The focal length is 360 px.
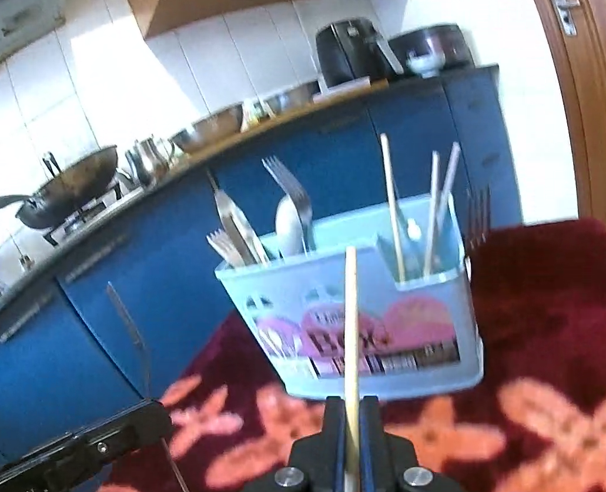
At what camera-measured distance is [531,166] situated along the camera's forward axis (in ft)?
4.39

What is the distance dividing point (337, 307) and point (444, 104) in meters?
1.10

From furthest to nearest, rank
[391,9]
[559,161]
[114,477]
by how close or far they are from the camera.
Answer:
1. [391,9]
2. [559,161]
3. [114,477]

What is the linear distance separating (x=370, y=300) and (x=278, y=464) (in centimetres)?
15.2

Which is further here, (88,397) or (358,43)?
(358,43)

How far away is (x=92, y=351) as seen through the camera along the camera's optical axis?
0.63 metres

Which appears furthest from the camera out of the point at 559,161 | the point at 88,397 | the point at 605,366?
the point at 559,161

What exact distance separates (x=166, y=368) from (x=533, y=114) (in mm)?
1569

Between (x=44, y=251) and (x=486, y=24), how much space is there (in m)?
1.75

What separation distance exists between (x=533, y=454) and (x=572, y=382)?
2.92 inches

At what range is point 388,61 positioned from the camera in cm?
110.1

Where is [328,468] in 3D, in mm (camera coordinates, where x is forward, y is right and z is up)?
(75, 5, -53)

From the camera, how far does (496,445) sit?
0.18 meters

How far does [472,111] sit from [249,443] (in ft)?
4.36

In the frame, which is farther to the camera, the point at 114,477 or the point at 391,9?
the point at 391,9

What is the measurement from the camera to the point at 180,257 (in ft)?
2.36

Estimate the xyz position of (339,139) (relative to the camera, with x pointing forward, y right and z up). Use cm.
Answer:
(89.8, 8.6, 27.5)

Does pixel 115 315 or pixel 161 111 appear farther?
pixel 161 111

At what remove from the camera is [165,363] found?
713mm

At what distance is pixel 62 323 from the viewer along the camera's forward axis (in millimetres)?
592

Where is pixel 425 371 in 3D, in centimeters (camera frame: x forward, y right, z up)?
(25.6, 9.4, -9.6)

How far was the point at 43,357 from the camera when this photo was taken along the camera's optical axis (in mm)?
567

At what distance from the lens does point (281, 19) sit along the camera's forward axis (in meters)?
1.30
